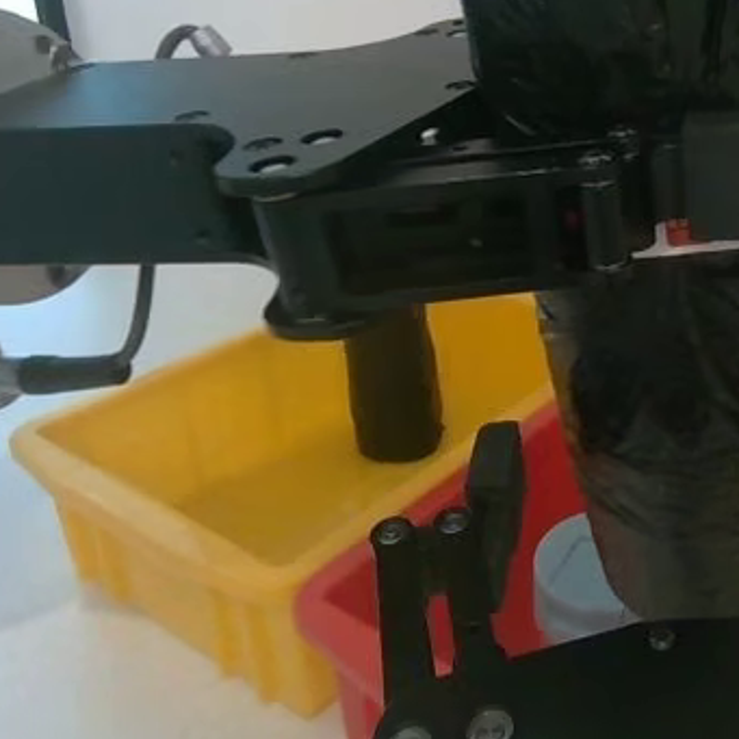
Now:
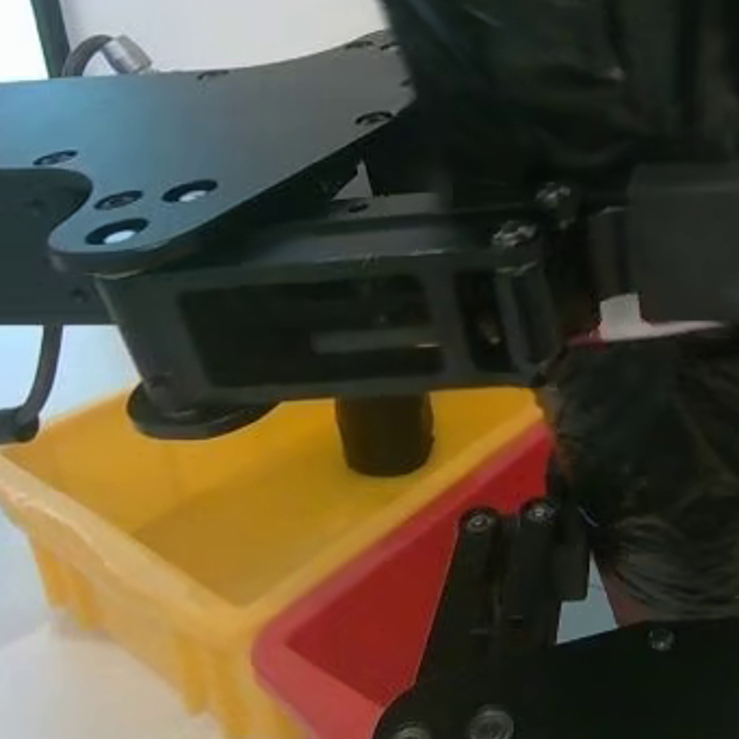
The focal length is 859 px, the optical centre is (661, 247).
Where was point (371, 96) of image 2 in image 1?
[451, 70]
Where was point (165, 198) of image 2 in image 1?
[302, 141]
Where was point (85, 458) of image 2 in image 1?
[112, 441]
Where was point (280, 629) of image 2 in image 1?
[319, 586]
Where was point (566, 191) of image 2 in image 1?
[632, 132]
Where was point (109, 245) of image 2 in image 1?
[267, 173]
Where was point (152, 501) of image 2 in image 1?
[174, 485]
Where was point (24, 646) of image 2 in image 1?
[58, 618]
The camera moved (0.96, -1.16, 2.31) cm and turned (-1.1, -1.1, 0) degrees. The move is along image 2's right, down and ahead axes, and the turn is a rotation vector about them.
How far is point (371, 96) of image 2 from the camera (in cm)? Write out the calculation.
Same point in image 1: (451, 70)
Lens distortion: small
Corrected for the turn = (451, 70) rotated by (1.1, 1.1, 0) degrees = (468, 54)
Shift in x = 468 - 371 = 97 px
Pixels from centre = 468 - 661 = -193 px
Depth = (focal length × move right - pixels from centre × move ahead) / shift = (859 × 0.96 - (-193) × 2.31) / 97 = (824.64 - (-445.83)) / 97 = 1270.47 / 97 = 13.1 cm
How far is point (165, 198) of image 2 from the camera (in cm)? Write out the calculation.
Same point in image 1: (302, 141)
Lens distortion: small
Corrected for the turn = (302, 141) rotated by (1.1, 1.1, 0) degrees = (320, 125)
Shift in x = 320 - 165 = 155 px
Pixels from centre = 320 - 661 = -341 px
Depth = (focal length × move right - pixels from centre × move ahead) / shift = (859 × 0.96 - (-341) × 2.31) / 155 = (824.64 - (-787.71)) / 155 = 1612.35 / 155 = 10.4 cm
